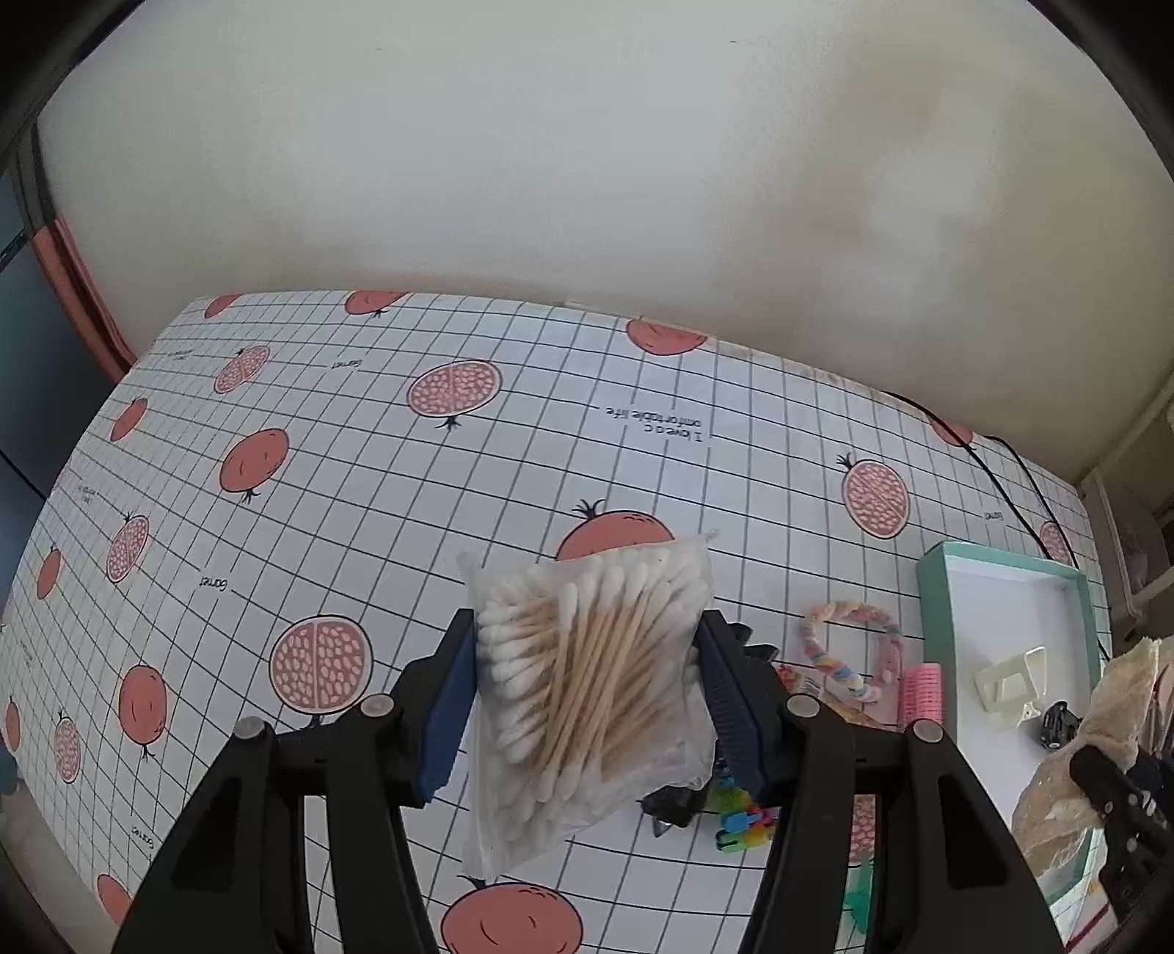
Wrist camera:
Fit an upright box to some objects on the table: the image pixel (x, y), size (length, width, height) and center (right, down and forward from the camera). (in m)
- pastel braided hair tie: [844, 610]; [0.064, 0.060, 0.022]; [0.150, 0.093, 0.212] m

